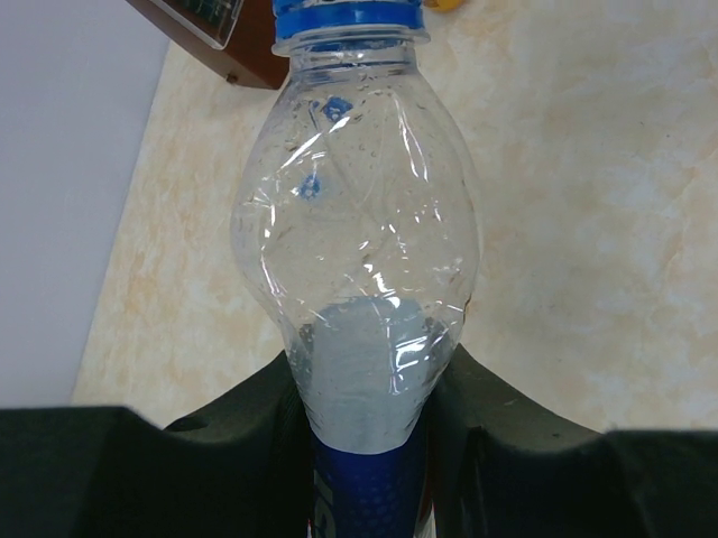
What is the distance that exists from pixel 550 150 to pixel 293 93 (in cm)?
24.4

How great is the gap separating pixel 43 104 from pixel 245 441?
2.167 ft

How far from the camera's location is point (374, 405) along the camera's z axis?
93 mm

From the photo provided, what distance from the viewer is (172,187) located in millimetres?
587

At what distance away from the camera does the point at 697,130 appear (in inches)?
9.84

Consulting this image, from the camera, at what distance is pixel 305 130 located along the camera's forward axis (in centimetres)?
9.4

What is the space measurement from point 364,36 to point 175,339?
48.4 cm

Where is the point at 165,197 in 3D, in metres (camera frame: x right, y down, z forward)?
(-0.234, -0.086, 0.594)

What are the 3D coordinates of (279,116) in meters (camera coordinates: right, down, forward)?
(-0.016, -0.031, 0.099)

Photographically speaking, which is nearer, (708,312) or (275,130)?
(275,130)

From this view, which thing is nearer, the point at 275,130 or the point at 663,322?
the point at 275,130

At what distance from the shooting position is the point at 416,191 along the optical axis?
0.302 feet

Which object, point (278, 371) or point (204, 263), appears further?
point (204, 263)

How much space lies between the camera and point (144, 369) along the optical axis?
0.549 m

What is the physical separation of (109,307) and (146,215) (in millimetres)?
130

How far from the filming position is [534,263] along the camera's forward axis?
29.2cm

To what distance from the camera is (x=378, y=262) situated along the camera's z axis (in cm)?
9.0

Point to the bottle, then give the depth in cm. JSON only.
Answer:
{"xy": [356, 224], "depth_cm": 9.0}
